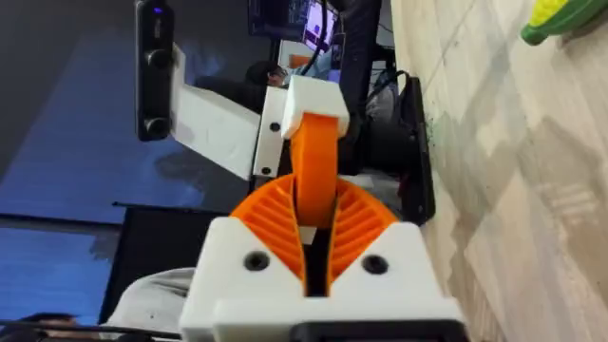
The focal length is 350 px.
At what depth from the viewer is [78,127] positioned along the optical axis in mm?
2011

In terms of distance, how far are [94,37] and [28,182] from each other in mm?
955

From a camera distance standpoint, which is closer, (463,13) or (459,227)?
(459,227)

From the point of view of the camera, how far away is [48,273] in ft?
5.881

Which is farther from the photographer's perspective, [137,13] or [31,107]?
[31,107]

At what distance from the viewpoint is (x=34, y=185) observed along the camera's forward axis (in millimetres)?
1896

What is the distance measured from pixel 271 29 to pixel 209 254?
1.871 metres

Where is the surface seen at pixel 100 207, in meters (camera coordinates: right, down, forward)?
(-1.145, 0.228, 1.912)

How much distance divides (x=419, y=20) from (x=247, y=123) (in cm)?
33.6

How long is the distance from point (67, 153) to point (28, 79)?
52.8 cm

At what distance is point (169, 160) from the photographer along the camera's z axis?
204.2 cm

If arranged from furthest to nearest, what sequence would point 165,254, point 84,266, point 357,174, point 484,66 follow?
1. point 84,266
2. point 165,254
3. point 357,174
4. point 484,66

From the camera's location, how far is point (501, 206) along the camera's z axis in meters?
0.272

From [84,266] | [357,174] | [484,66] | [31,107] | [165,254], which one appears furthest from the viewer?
[31,107]

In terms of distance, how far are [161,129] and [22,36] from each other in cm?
250.6

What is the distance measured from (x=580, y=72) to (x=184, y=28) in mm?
2412

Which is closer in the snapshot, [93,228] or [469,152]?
[469,152]

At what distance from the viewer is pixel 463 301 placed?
30.9cm

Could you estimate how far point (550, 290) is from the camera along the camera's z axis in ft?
0.713

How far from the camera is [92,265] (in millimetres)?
1829

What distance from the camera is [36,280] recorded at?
1776 millimetres

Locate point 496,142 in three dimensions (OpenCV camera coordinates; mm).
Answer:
(156, -19, 288)

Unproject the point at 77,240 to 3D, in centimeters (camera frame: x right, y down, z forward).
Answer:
(-123.2, 39.9, 185.3)
